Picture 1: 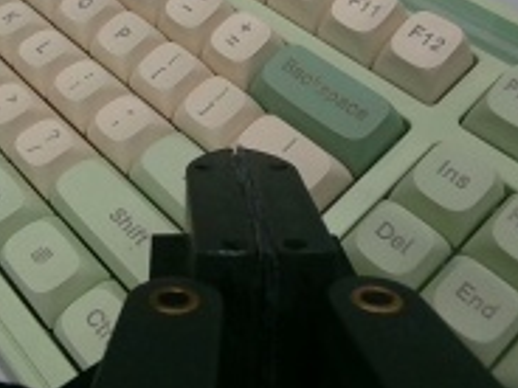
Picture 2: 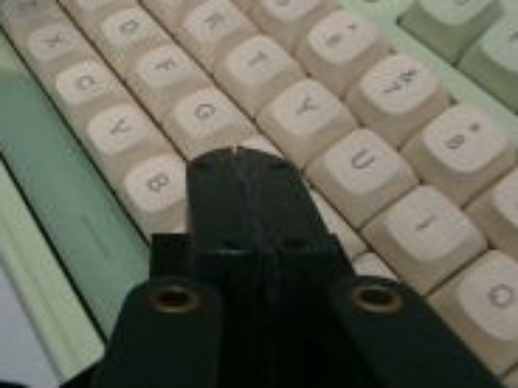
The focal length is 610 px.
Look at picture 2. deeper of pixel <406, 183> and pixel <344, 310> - pixel <406, 183>
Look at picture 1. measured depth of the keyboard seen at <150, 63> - 16.1 cm
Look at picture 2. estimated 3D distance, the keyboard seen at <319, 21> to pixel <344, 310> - 10.3 cm
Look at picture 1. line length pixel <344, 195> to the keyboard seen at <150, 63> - 6.2 cm
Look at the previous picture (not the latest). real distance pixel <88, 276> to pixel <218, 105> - 5.3 cm
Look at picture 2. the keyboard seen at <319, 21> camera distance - 15.5 cm
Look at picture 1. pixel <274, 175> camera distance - 9.8 cm
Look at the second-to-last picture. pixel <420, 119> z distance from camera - 15.2 cm
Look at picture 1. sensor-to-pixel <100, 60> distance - 17.0 cm
